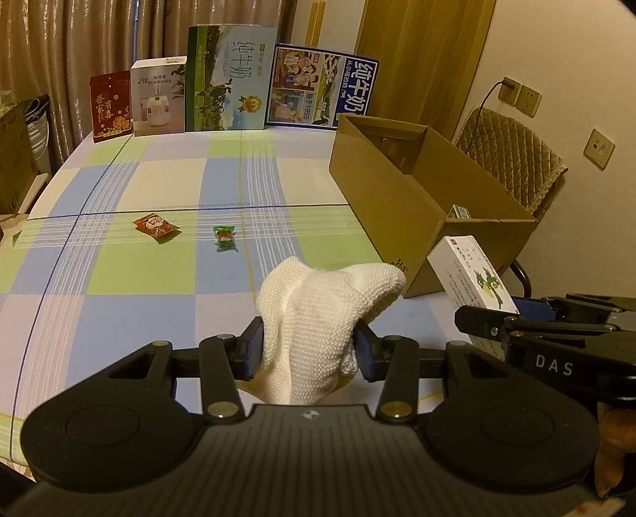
Hey, which is nearer the camera, the spot at pixel (532,336) or the humidifier box at pixel (159,98)?
Going with the spot at pixel (532,336).
Do you think the white knitted cloth at pixel (318,314) or the green candy at pixel (225,238) is closer to the camera?
Looks like the white knitted cloth.
If you measured from the camera, would the red candy at pixel (156,227) or the red packet at pixel (111,105) be closer?
The closer one is the red candy.
How far apart are the white knitted cloth at pixel (318,314) and the checked tablecloth at pixel (167,271) in real space, point to point in centimeters?
Straight line: 28.4 cm.
Does the checked tablecloth at pixel (167,271) lie farther from the camera than the spot at pixel (320,492)? Write 1 for yes and 0 for no.
1
Estimate the camera's range to the spot at pixel (74,148). Measure in centimeters.
124.2 cm.
What's the camera depth reading for the spot at pixel (426,154) in centimeters?
Approximately 59.4 cm.
